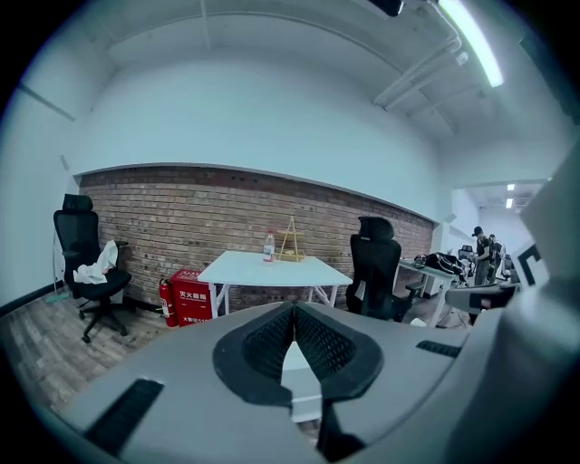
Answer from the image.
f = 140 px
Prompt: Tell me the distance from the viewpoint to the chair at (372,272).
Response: 950 millimeters.

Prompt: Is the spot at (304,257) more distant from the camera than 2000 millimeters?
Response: No.

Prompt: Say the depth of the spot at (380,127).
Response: 1245 millimeters.

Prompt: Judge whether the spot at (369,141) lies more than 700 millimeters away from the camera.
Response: Yes.

